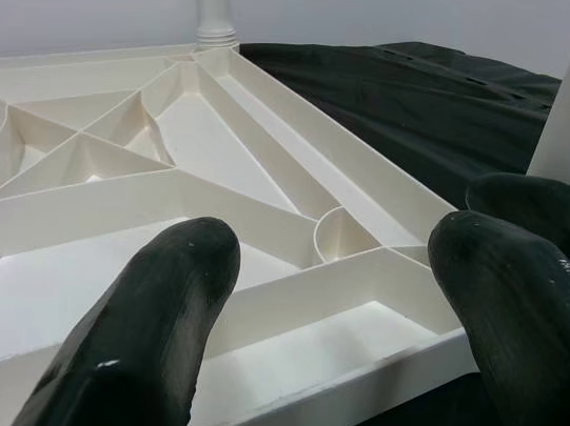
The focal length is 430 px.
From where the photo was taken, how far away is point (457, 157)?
32.8 centimetres

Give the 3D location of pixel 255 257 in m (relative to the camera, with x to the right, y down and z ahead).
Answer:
(-0.014, 0.021, 0.208)

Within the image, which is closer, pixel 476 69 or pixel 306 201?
pixel 306 201

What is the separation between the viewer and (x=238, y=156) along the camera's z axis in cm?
30.3

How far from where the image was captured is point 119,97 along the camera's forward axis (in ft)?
1.00

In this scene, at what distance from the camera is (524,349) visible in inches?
2.62

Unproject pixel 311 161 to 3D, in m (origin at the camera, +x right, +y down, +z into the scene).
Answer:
(0.018, -0.035, 0.291)

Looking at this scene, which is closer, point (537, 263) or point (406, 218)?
point (537, 263)

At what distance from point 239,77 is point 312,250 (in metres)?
0.29

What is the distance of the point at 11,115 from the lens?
10.83 inches

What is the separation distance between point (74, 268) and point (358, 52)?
480 mm

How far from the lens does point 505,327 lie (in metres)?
0.07

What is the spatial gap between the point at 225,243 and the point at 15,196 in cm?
14.8

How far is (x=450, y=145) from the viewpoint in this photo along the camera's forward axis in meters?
0.35

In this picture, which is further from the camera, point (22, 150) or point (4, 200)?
point (22, 150)

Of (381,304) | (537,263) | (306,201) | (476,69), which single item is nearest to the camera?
(537,263)

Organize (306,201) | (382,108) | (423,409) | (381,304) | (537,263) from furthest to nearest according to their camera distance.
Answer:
(382,108), (306,201), (381,304), (423,409), (537,263)

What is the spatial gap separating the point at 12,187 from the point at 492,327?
212 millimetres

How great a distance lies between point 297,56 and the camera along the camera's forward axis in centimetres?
52.6

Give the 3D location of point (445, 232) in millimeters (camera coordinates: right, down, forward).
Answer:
(35, 4, 93)

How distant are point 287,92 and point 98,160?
160 millimetres

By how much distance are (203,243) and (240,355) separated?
91 millimetres

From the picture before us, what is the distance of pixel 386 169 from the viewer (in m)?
0.24
